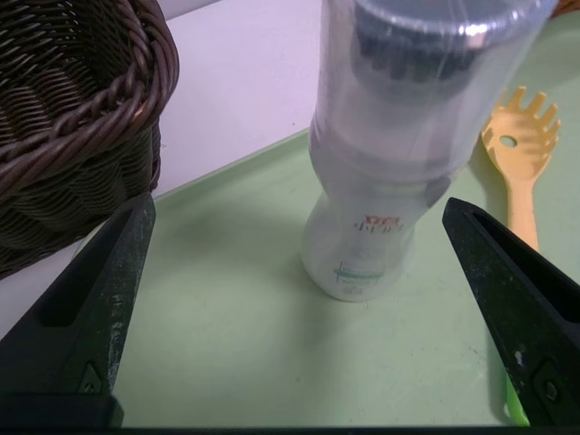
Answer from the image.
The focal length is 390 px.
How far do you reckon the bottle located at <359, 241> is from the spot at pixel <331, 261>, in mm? 30
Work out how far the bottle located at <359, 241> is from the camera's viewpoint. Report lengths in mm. 129
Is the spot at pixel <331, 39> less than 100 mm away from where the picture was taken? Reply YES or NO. YES
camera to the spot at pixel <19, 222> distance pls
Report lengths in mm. 159
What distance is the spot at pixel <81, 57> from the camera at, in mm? 261
